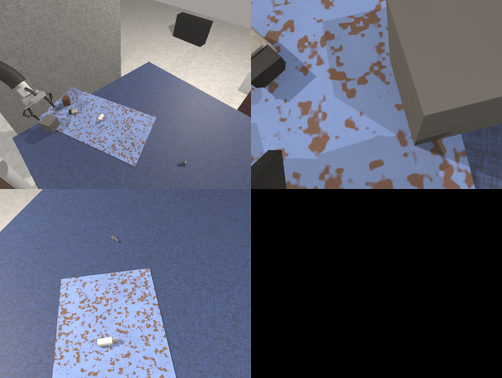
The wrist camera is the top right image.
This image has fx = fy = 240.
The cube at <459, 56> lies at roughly 87 millimetres from the camera.
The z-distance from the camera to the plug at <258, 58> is 145 millimetres.
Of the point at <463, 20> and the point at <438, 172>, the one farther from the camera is the point at <438, 172>.
